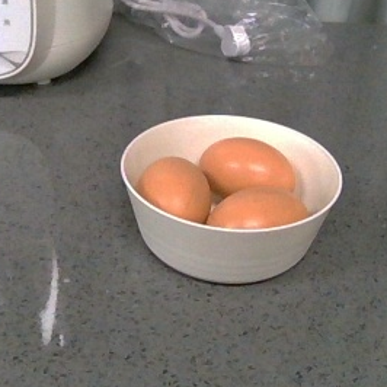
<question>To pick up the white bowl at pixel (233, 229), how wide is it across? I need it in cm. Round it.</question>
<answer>11</answer>
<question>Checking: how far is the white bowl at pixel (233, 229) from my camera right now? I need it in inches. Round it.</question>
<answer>11</answer>
